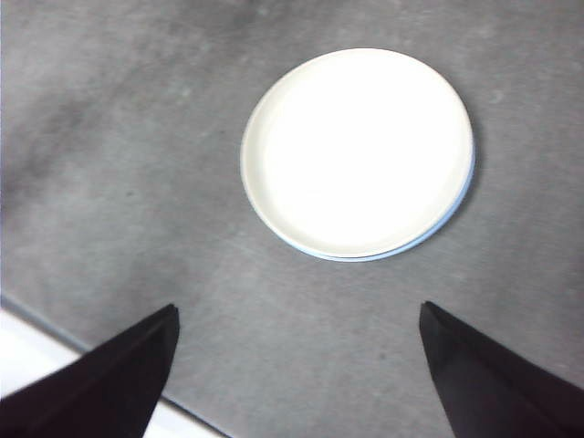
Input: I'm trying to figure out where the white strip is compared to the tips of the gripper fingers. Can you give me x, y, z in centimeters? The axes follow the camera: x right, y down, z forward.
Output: (-25.7, 11.5, 27.8)
